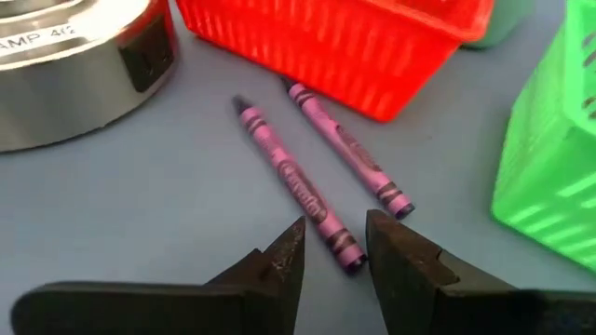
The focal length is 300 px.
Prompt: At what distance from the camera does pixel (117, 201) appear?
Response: 104 mm.

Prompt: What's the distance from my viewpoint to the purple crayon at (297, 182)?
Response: 115 mm.

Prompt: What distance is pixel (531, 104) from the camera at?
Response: 126 mm.

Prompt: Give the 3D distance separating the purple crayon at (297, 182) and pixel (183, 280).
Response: 51 mm.

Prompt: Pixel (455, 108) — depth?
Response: 164 mm.

